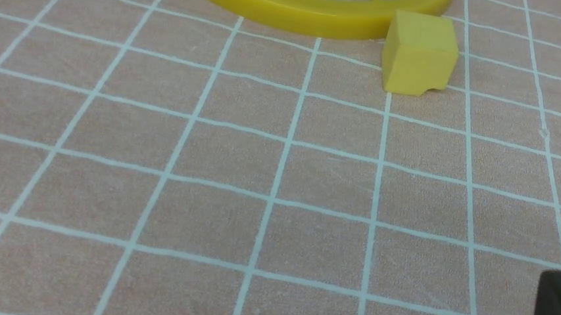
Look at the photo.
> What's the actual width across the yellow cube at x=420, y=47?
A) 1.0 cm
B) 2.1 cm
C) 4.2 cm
C) 4.2 cm
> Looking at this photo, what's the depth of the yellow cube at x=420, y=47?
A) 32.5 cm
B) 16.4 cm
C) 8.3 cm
A) 32.5 cm
